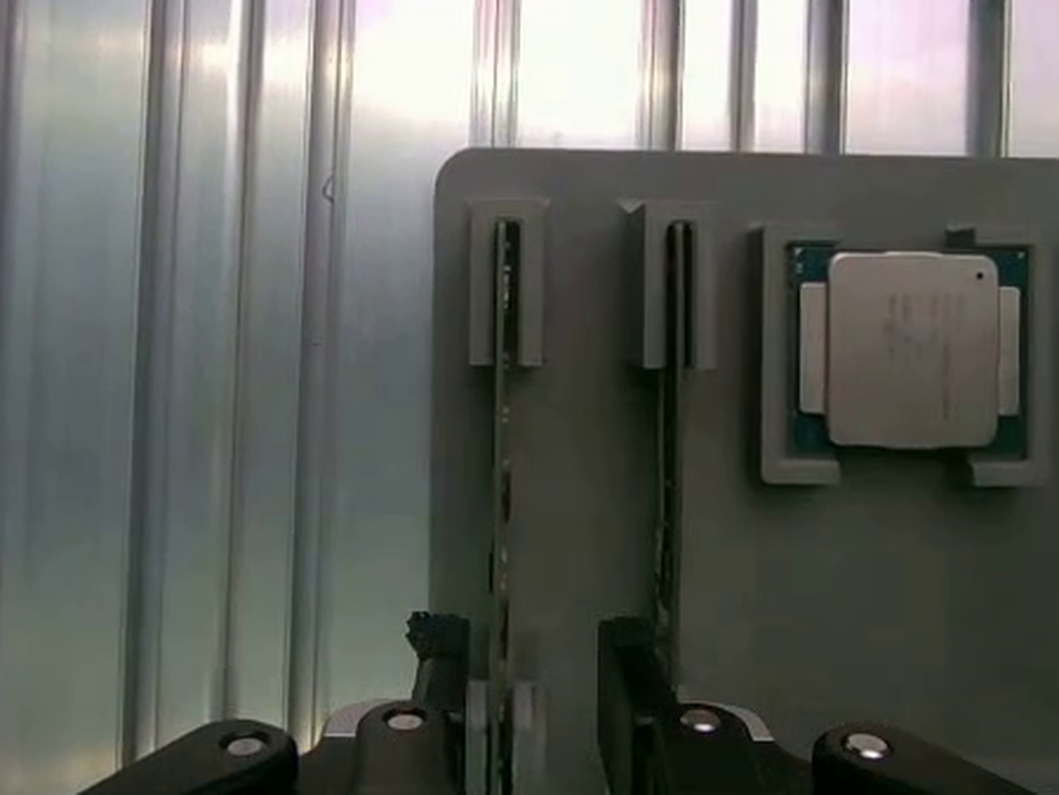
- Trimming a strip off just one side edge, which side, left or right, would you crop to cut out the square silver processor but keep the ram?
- right
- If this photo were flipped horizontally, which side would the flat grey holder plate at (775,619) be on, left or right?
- left
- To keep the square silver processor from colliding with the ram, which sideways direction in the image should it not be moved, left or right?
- left
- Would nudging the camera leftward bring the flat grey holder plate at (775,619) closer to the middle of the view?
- no
